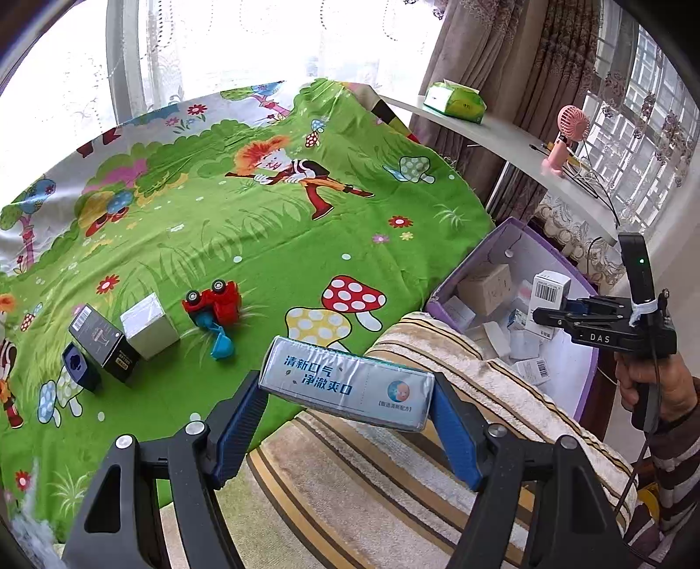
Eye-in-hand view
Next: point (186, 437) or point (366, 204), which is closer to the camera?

point (186, 437)

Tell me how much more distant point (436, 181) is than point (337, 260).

approximately 4.3 inches

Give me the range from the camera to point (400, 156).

approximately 16.3 inches

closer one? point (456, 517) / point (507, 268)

point (456, 517)

